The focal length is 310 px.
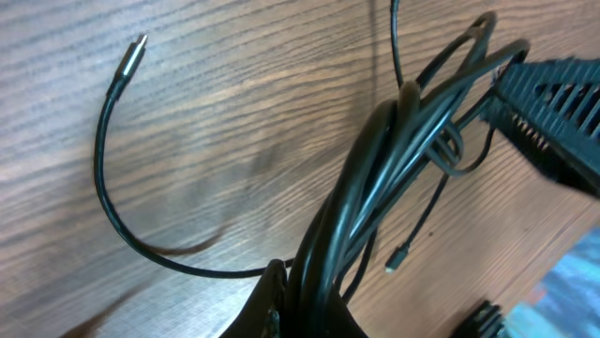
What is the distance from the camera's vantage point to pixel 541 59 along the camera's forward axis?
40.2cm

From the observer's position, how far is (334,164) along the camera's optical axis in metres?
0.268

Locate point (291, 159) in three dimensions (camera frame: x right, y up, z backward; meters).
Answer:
(-0.008, 0.008, -0.248)

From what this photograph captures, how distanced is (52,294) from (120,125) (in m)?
0.111

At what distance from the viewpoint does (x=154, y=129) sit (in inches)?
7.82

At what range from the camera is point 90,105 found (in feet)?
0.593

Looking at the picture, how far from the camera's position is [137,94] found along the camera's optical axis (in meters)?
0.191

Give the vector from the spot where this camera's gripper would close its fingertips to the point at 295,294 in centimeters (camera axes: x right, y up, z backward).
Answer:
(0.0, 0.5, 2.5)

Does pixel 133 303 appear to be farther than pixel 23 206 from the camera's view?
Yes

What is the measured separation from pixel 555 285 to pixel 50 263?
1.065 meters

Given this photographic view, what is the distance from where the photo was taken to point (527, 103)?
0.143 metres

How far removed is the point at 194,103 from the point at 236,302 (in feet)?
0.514

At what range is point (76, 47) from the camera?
174 mm

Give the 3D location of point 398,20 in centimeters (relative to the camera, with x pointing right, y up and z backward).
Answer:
(9.1, 13.8, -28.1)

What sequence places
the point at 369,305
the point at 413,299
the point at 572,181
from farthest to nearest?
the point at 413,299, the point at 369,305, the point at 572,181

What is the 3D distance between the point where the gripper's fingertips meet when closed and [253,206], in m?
0.148

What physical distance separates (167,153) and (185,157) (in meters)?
0.012

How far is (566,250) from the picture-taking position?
1.684 feet

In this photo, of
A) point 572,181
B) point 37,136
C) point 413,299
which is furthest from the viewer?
point 413,299

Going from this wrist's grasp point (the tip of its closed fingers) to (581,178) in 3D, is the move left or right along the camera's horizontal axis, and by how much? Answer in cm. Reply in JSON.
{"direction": "right", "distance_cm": 18.7}

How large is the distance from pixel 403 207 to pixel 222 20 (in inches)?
9.43

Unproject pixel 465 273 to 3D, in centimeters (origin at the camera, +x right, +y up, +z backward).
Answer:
(20.9, -13.2, -38.4)

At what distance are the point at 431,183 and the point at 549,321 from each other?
2.875 feet

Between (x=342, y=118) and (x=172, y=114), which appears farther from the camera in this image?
(x=342, y=118)

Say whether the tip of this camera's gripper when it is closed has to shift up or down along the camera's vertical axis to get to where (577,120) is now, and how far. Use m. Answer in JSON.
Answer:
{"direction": "up", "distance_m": 0.055}

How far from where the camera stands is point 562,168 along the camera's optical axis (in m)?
0.210

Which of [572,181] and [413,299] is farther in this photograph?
[413,299]
